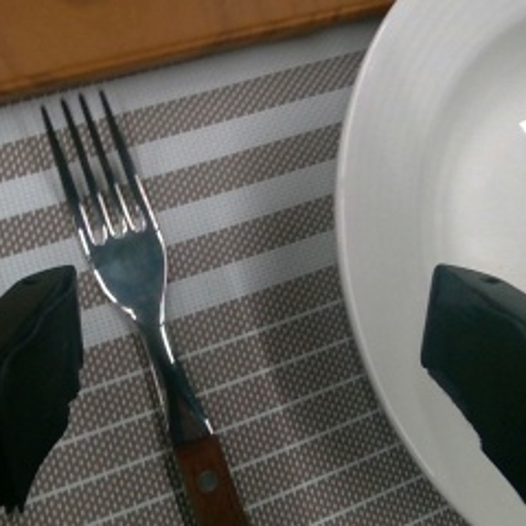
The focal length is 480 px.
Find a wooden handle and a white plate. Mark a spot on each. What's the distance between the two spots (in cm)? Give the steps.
Wooden handle: pixel (215, 505), depth ≈ 14.4 cm
White plate: pixel (509, 147), depth ≈ 16.7 cm
Difference across the image ≈ 15.5 cm
Depth difference = 16.7 − 14.4 = 2.3 cm
Distance = √(difference across the image² + depth difference²) = √(15.5² + 2.3²) = 15.7 cm
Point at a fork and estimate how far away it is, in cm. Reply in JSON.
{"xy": [119, 235], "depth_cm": 14.9}
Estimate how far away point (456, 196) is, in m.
0.163
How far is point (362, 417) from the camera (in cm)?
15.9
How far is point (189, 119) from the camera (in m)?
0.158
